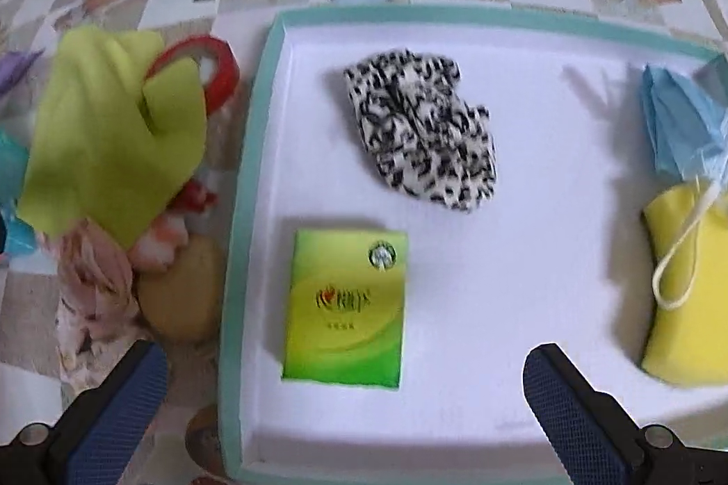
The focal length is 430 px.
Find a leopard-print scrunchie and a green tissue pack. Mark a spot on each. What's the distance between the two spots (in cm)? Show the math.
Leopard-print scrunchie: pixel (422, 136), depth ≈ 17.8 cm
Green tissue pack: pixel (345, 310), depth ≈ 16.6 cm
Gap across the image ≈ 7.8 cm
Depth gap = 17.8 − 16.6 = 1.2 cm
Total distance = √(gap across the image² + depth gap²) = √(7.8² + 1.2²) = 7.9 cm
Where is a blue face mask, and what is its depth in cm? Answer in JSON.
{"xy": [686, 119], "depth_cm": 16.6}
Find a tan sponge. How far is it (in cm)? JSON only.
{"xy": [185, 292], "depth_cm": 18.6}
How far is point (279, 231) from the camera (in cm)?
20.7
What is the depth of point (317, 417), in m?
0.18
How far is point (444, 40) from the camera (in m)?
0.23
